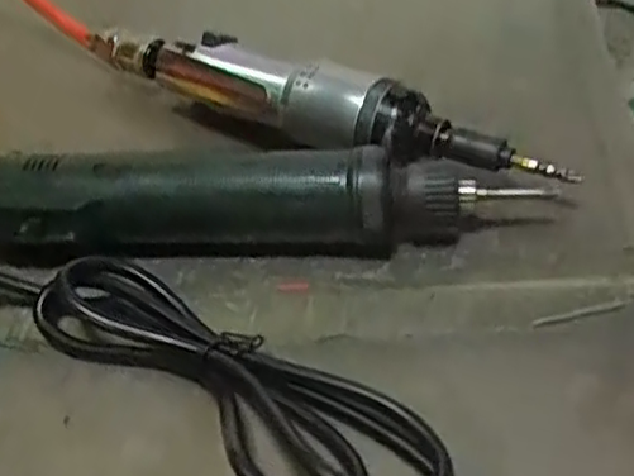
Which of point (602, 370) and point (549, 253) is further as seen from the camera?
point (549, 253)

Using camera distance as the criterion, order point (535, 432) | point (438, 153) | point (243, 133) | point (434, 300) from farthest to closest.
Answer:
point (243, 133) > point (438, 153) > point (434, 300) > point (535, 432)

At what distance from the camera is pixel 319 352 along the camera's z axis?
321 millimetres

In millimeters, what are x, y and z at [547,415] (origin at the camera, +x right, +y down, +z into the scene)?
(83, 64, 296)

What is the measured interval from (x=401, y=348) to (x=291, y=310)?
0.050m

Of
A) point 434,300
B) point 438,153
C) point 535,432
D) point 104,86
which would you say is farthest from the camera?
point 104,86

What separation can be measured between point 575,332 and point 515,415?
1.72 inches

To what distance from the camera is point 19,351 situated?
0.333m

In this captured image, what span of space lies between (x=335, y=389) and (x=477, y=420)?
52 mm

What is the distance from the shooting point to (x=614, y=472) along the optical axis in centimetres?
27.7

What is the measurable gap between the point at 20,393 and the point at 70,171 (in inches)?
3.98

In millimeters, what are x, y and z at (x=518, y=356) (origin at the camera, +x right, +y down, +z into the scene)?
(76, 45, 311)

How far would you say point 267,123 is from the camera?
1.351 feet

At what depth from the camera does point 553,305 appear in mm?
324

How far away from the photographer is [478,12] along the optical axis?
0.719 metres

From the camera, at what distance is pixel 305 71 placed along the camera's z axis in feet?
1.278

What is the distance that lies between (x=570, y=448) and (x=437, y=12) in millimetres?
548

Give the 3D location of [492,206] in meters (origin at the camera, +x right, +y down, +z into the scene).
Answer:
(0.076, -0.013, 0.353)

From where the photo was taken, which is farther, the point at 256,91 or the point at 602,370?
the point at 256,91

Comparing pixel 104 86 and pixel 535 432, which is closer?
pixel 535 432

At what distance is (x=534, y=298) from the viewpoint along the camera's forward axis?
0.328 meters

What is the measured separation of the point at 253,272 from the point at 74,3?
30.2 centimetres

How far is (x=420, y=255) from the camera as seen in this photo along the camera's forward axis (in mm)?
355
